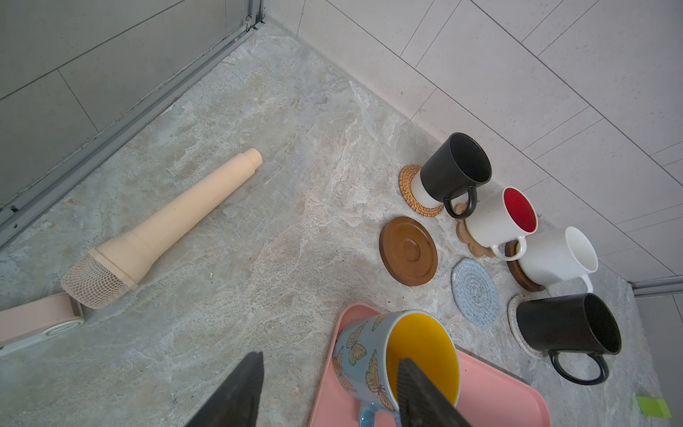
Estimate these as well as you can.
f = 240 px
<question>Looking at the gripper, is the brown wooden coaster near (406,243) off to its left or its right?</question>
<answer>right</answer>
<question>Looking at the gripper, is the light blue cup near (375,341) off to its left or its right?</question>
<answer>right</answer>
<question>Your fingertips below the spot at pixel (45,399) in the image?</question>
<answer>no</answer>
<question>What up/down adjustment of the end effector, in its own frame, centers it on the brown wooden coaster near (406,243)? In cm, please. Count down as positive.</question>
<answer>11.7</answer>
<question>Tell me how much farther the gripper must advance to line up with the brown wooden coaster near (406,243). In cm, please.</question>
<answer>28.4</answer>
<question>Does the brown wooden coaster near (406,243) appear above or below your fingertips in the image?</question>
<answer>above</answer>
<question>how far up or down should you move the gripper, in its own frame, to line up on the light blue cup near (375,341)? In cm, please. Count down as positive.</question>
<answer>9.9</answer>
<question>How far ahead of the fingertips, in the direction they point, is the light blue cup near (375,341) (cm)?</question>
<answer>9.0</answer>
